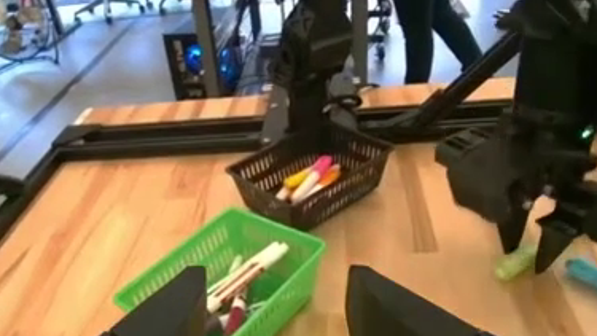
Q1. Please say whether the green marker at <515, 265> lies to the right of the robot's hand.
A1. Yes

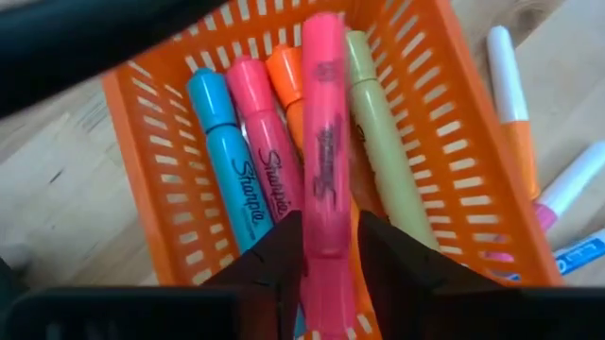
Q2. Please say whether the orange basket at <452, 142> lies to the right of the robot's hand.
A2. Yes

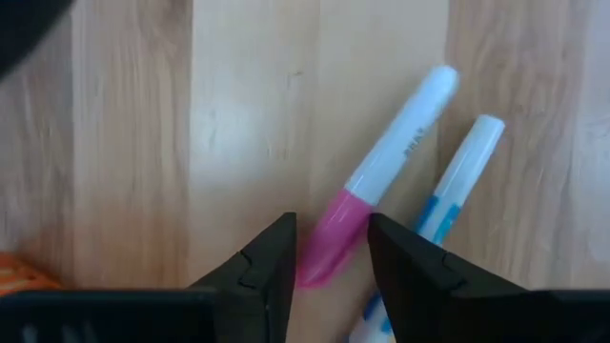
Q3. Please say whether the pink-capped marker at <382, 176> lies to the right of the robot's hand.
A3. Yes

